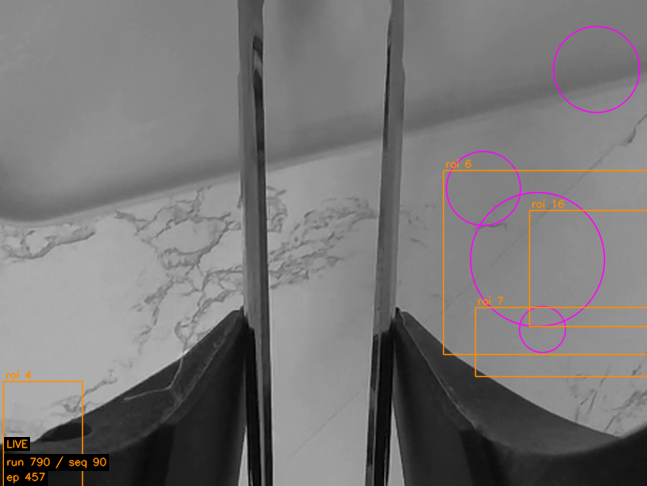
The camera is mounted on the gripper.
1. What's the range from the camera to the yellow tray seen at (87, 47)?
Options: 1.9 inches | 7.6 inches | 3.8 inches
7.6 inches
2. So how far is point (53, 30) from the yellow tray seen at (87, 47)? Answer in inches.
0.5 inches
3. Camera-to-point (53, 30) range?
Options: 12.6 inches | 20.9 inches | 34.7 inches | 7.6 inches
7.6 inches
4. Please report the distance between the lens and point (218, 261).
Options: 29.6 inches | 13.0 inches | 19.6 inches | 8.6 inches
8.6 inches
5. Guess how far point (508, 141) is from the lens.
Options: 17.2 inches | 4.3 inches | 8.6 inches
8.6 inches
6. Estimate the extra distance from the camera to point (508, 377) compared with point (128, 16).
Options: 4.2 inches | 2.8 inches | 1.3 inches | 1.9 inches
1.9 inches
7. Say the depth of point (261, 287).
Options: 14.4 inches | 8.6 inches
8.6 inches
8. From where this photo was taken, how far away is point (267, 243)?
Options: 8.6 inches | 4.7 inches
8.6 inches
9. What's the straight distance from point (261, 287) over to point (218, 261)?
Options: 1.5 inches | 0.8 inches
0.8 inches
